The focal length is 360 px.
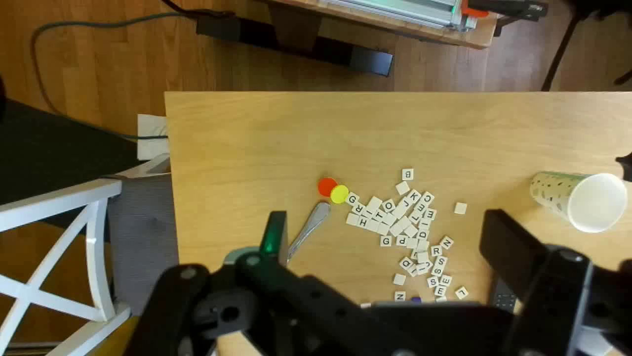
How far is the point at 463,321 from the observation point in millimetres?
90

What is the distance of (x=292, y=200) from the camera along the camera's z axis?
0.607m

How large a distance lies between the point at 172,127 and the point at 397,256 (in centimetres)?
43.6

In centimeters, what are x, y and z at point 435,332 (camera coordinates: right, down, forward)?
(2.8, 3.6, 8.7)

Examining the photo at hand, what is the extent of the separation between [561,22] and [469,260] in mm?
1215

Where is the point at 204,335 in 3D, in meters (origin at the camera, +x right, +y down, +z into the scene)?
(-0.035, 0.047, 0.110)

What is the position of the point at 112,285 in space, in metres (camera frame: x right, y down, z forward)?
(-0.592, 0.299, 1.041)

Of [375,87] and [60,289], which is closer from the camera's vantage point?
[375,87]

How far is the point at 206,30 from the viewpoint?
1.276 m

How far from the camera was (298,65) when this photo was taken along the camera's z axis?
4.457 feet

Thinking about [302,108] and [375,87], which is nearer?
[302,108]

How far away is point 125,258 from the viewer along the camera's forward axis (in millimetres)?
955

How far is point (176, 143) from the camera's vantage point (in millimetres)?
585

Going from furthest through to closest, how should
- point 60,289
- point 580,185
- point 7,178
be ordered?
1. point 60,289
2. point 7,178
3. point 580,185

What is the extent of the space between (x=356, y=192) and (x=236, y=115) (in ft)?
0.767

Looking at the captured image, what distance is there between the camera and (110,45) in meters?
1.327

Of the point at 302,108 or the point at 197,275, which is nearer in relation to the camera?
the point at 197,275

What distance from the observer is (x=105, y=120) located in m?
1.387

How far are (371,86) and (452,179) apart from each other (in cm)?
84.9

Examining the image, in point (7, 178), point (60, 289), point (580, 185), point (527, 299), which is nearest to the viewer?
point (527, 299)

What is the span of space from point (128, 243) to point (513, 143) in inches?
36.15

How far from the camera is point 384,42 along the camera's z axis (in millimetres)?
1348

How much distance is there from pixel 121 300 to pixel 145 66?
842mm
